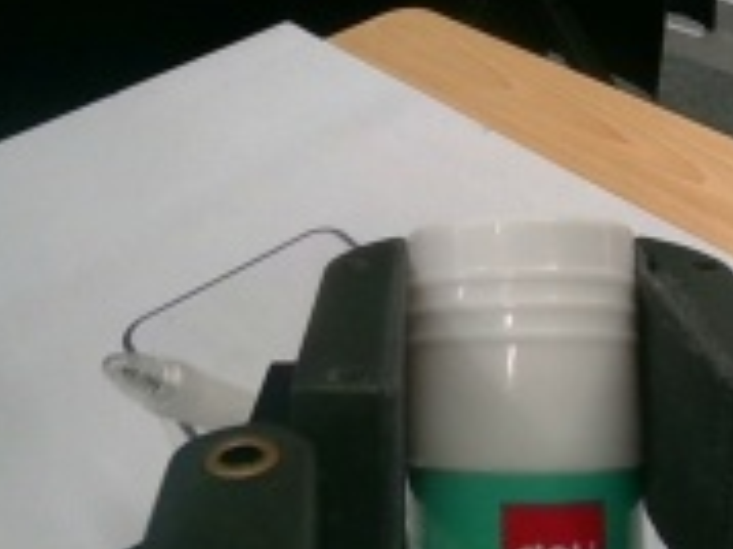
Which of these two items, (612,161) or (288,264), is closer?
(288,264)

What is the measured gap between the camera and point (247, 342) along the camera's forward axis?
232 mm

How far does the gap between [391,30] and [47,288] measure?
30.0 cm

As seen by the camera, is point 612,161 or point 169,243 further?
point 612,161

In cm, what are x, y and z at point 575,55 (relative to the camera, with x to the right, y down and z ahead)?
(34.3, -35.9, 143.0)

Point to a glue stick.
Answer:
(518,452)

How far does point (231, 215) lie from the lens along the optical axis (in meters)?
0.428

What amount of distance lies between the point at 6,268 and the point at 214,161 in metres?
0.112

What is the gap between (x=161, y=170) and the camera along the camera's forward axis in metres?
0.468

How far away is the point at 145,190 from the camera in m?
0.455

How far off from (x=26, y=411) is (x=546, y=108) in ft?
1.011

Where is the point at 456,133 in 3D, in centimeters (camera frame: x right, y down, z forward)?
(4.7, -7.3, 45.5)

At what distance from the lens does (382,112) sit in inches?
18.90

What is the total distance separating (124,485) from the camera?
1.024 feet

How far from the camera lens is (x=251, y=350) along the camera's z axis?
0.233m

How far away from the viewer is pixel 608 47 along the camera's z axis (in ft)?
4.565

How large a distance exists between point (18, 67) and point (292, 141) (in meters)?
0.687

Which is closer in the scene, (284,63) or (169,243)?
(169,243)
